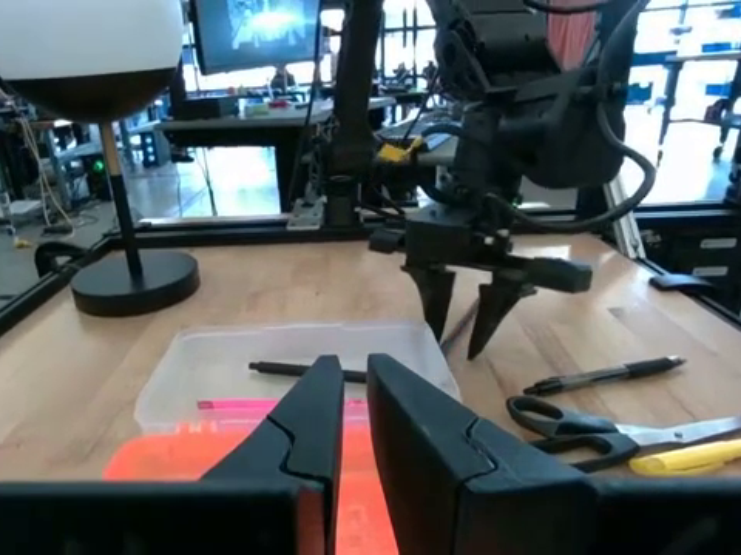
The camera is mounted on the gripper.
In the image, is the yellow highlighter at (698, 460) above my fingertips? no
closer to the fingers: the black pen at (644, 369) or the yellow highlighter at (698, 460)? yellow highlighter
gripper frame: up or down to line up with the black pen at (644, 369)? down
